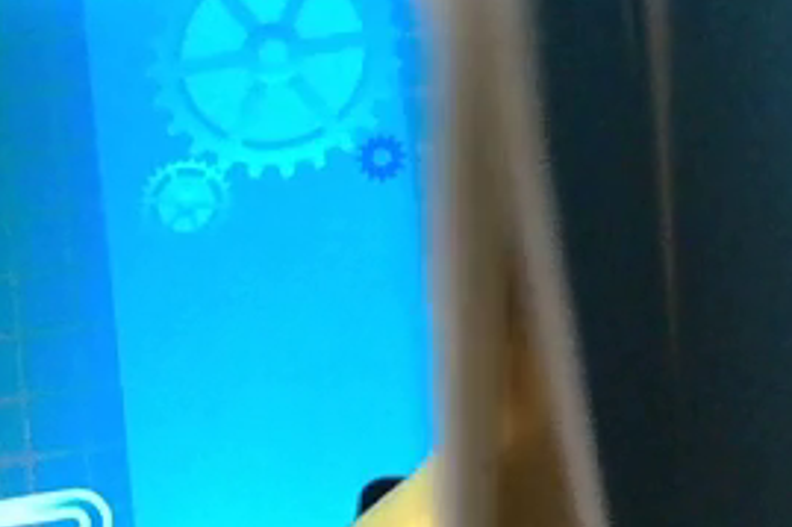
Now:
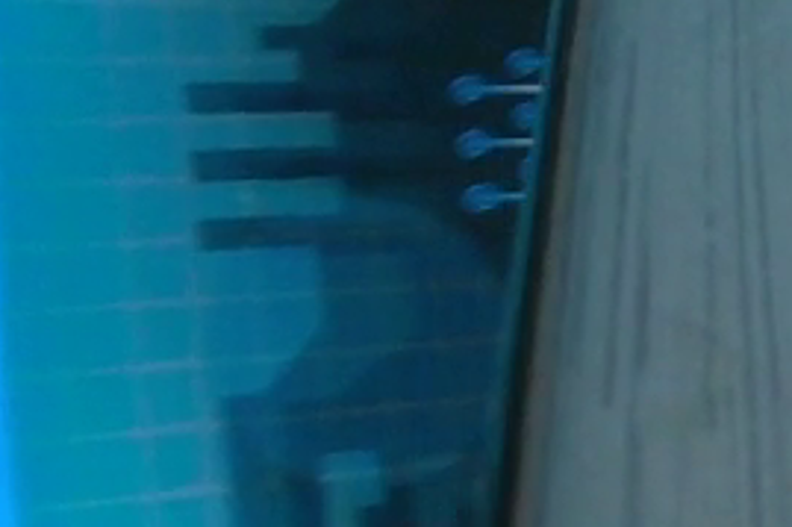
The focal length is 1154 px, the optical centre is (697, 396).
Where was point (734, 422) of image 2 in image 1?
moved
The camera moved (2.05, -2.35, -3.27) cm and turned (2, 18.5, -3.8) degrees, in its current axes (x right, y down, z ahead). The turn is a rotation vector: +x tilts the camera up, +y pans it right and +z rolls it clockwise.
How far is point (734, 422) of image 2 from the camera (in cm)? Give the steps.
Same point in image 1: it moved, so can't triangulate
Estimated depth ≈ 7.0 cm
